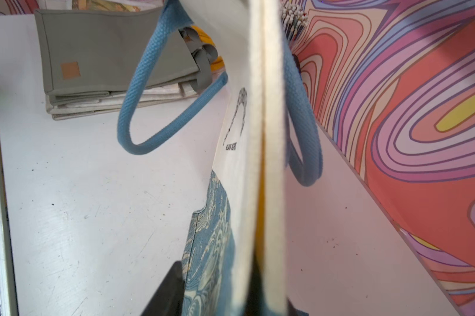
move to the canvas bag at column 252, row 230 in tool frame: 1.0 centimetres right / 3.9 centimetres up / 1.4 centimetres back.
